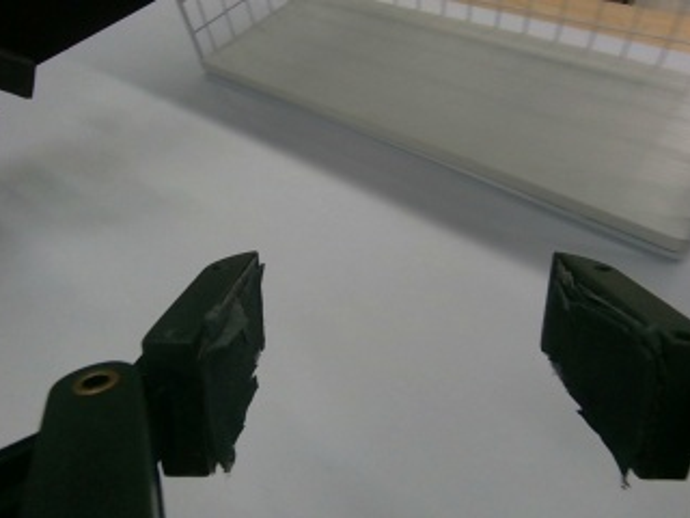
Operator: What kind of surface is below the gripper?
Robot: It is a plain, smooth white surface.
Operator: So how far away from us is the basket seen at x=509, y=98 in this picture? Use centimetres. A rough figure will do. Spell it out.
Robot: Thirty-two centimetres.
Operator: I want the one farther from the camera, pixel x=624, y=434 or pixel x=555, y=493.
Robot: Pixel x=555, y=493.
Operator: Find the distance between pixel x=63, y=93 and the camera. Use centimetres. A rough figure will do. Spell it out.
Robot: Forty-three centimetres.
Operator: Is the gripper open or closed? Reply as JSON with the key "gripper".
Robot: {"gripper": "open"}
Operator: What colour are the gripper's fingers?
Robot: The gripper's fingers are black.
